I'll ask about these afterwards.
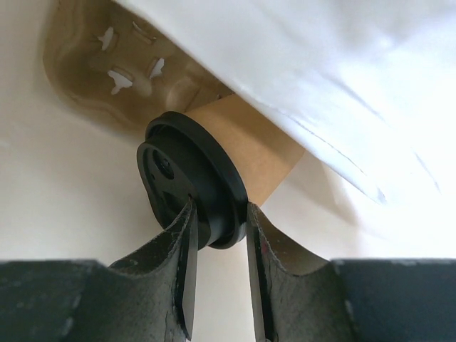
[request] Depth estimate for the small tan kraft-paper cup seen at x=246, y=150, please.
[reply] 139 millimetres
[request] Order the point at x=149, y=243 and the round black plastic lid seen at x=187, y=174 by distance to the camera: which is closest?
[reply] The point at x=149, y=243
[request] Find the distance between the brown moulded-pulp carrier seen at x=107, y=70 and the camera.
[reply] 245 millimetres
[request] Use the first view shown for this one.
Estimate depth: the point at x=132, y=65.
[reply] 246 millimetres
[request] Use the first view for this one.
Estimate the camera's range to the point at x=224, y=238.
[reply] 158 millimetres
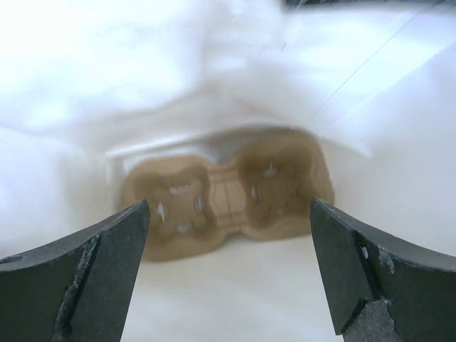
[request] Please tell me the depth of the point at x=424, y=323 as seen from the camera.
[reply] 64 millimetres
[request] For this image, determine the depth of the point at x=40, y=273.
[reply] 66 millimetres
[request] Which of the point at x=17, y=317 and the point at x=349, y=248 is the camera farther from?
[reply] The point at x=349, y=248
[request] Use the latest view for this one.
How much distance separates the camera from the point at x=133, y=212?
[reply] 126 millimetres
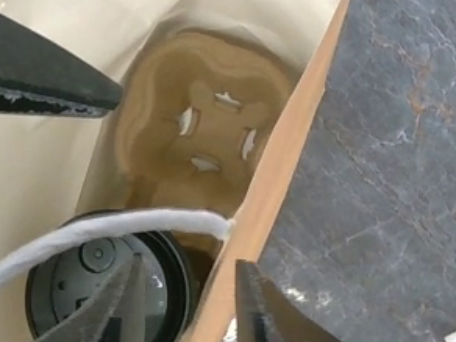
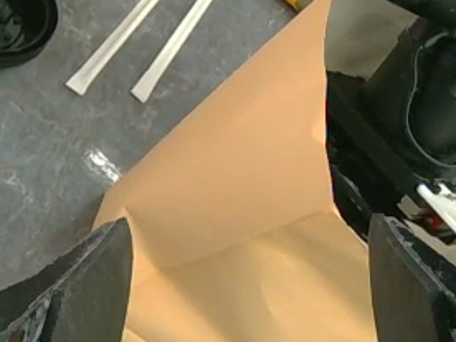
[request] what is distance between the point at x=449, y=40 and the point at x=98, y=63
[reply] 326 millimetres
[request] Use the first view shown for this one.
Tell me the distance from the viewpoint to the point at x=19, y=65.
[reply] 232 millimetres
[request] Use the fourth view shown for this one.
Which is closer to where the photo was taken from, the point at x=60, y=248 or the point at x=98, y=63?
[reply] The point at x=60, y=248
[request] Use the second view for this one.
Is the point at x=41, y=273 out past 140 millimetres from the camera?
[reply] No
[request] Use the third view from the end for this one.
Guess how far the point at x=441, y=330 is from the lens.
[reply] 60 millimetres
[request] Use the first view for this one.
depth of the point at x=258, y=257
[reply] 87 millimetres
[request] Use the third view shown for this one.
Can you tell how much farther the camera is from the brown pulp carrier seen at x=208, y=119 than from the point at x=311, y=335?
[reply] 285 millimetres
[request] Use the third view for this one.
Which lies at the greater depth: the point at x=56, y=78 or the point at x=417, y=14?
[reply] The point at x=417, y=14
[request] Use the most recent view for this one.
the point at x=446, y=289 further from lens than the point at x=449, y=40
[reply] No
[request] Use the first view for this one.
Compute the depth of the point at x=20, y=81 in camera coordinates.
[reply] 239 millimetres
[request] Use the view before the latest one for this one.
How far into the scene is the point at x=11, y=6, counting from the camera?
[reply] 213 millimetres
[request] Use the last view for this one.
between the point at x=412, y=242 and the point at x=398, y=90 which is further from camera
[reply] The point at x=398, y=90
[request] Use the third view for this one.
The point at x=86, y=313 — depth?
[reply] 107 millimetres
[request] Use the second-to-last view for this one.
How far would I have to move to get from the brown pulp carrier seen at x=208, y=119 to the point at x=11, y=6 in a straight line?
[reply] 183 millimetres
